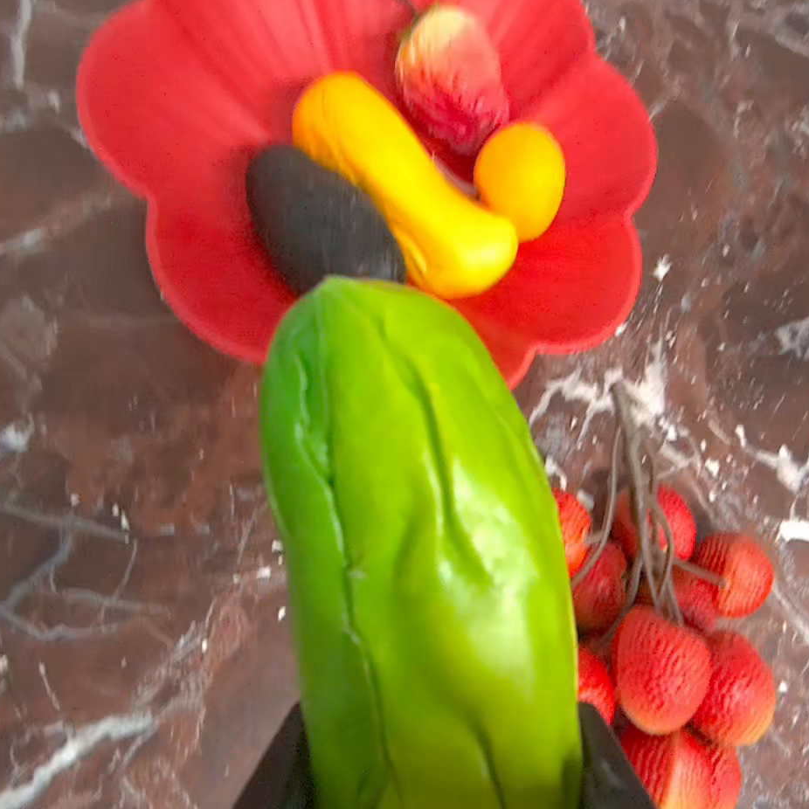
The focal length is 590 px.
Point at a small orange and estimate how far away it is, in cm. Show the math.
Location: (520, 161)
Edges: (489, 139), (558, 209)
Span in the image = √((558 − 489)² + (209 − 139)²) = 98 px
Real span ≈ 4.5 cm
Distance = focal length × real span / span in the image = 590 × 4.5 / 98 = 27.1 cm
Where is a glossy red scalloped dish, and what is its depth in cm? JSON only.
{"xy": [270, 4], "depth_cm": 28.7}
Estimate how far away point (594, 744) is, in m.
0.081
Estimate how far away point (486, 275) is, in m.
0.274
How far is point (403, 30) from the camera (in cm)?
32.1
